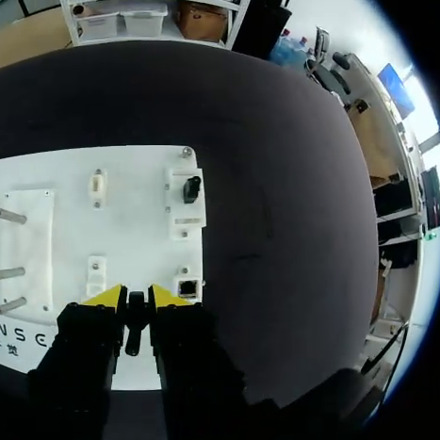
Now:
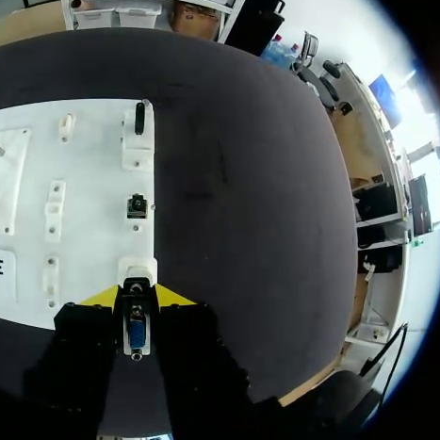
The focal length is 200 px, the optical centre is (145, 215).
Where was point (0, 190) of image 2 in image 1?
[29, 265]
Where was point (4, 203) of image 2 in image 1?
[36, 279]
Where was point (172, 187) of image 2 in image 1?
[221, 252]
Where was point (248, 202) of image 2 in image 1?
[291, 254]
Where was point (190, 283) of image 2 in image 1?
[234, 341]
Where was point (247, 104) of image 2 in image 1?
[286, 135]
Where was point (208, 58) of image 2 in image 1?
[240, 79]
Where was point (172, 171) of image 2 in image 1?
[220, 234]
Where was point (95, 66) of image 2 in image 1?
[117, 97]
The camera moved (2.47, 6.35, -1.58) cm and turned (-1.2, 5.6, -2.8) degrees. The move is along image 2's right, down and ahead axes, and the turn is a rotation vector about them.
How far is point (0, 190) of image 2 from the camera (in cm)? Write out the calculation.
Match in image 1: (29, 265)
Lens distortion: too large to triangulate
Estimated depth ≈ 16.7 cm
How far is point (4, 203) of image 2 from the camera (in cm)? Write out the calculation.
Match in image 1: (36, 279)
Lens distortion: too large to triangulate
Estimated depth ≈ 16.6 cm
